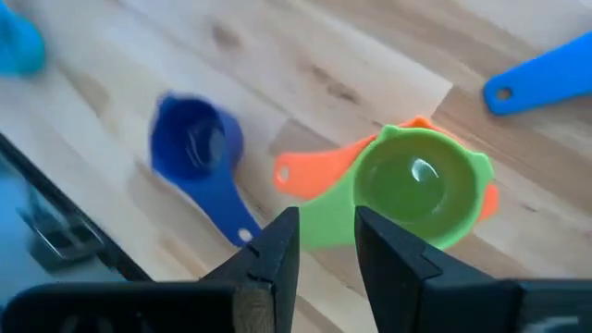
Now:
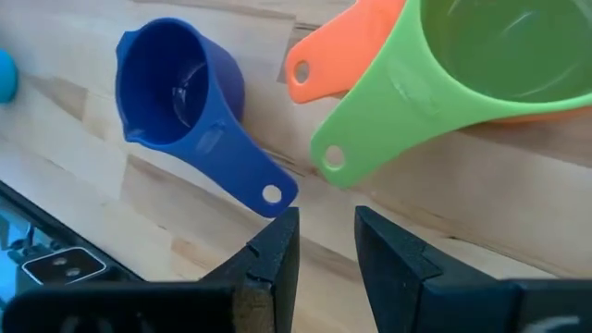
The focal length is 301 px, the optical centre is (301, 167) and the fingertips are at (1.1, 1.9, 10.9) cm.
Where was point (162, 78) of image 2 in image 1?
[183, 127]
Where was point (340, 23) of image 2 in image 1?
[317, 159]
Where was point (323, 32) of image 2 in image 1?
[304, 160]
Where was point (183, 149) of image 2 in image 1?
[191, 189]
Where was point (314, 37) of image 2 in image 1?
[298, 159]
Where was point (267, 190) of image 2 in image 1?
[243, 231]
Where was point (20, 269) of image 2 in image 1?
[37, 235]
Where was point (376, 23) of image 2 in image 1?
[337, 167]
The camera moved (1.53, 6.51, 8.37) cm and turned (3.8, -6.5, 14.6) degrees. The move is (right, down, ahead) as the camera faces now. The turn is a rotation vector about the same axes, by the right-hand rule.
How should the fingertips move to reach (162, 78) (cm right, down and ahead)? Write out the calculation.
In image 1: (183, 127)
Lens distortion: small
Corrected for the turn = (183, 127) rotated by (-3.8, 6.5, -14.6) degrees = (217, 174)
Parallax in y = 174 - 78 = 96 px
Pixels from centre = 174 - 167 = 7 px
Depth = (focal length * move down - pixels from centre * move ahead) / parallax = (301 * 6.51 - 7 * 8.37) / 96 = (1959.51 - 58.59) / 96 = 1900.92 / 96 = 19.8 cm
Right of the camera = (x - centre x) * depth / focal length = (162 - 301) * 19.8 / 301 = -9.1 cm
Down from the camera = (y - centre y) * depth / focal length = (78 - 167) * 19.8 / 301 = -5.9 cm
Offset = (right, down, depth) - fingertips = (-9.1, -5.9, 19.8) - (1.1, 1.9, 10.9) = (-10.2, -7.8, 8.9) cm
Between the fingers? no
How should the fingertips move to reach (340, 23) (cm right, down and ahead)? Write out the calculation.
In image 1: (317, 159)
Lens distortion: small
Corrected for the turn = (317, 159) rotated by (-3.8, 6.5, -14.6) degrees = (351, 171)
Parallax in y = 171 - 23 = 148 px
Pixels from centre = 171 - 167 = 4 px
Depth = (focal length * move down - pixels from centre * move ahead) / parallax = (301 * 6.51 - 4 * 8.37) / 148 = (1959.51 - 33.48) / 148 = 1926.03 / 148 = 13.0 cm
Right of the camera = (x - centre x) * depth / focal length = (340 - 301) * 13.0 / 301 = 1.7 cm
Down from the camera = (y - centre y) * depth / focal length = (23 - 167) * 13.0 / 301 = -6.2 cm
Offset = (right, down, depth) - fingertips = (1.7, -6.2, 13.0) - (1.1, 1.9, 10.9) = (0.6, -8.1, 2.1) cm
Between the fingers? no
